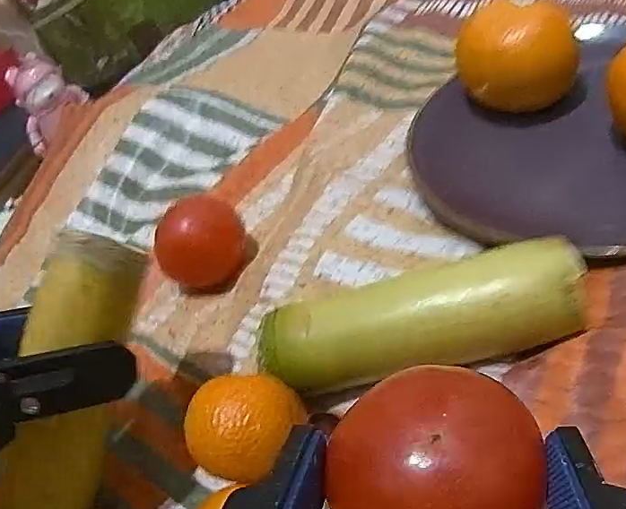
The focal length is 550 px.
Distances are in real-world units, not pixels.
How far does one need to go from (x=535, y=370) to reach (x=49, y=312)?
15.4 centimetres

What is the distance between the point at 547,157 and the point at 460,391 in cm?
17.3

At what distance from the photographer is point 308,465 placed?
10.3 centimetres

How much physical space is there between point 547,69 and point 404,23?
18.1 centimetres

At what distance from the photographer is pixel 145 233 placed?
1.021 feet

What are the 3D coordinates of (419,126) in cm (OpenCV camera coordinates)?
(5.3, -6.7, 27.9)

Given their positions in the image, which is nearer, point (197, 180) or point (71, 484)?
point (71, 484)

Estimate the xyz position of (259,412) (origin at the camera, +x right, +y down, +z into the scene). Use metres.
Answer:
(-0.016, 0.043, 0.149)

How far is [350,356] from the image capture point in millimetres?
174

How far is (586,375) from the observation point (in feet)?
0.49

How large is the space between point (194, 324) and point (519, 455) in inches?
7.12

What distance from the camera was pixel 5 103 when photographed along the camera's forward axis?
35.47 inches

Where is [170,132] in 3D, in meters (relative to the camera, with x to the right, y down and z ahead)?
(-0.103, -0.087, 0.381)

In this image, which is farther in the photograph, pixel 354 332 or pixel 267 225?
pixel 267 225

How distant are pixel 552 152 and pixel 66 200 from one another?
320mm

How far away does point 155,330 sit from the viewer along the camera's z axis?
25.9 centimetres

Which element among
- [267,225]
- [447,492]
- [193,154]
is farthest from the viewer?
[193,154]

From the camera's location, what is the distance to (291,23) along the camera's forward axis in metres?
0.47

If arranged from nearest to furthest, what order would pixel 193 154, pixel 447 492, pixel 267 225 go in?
pixel 447 492
pixel 267 225
pixel 193 154

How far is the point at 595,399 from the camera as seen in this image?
0.470 ft

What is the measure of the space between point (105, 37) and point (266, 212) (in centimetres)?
134.0

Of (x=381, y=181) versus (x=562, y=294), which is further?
(x=381, y=181)

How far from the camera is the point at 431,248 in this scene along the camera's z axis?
22.1cm
